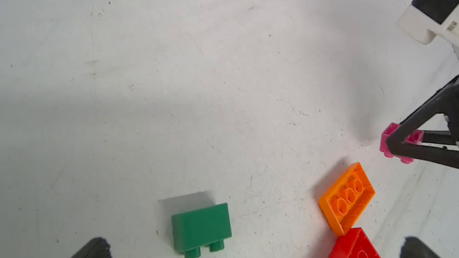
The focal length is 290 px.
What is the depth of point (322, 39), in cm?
34.6
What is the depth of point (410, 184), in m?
0.340
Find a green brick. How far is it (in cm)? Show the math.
Position in the image: (200, 226)
Edges: (173, 239), (230, 226)
Size in the image = sqrt((230 - 173)^2 + (239 - 226)^2) = 58 px
True size: about 3.4 cm
Depth = focal length * true size / size in the image = 290 * 3.4 / 58 = 17.0 cm
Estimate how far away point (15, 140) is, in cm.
14.4
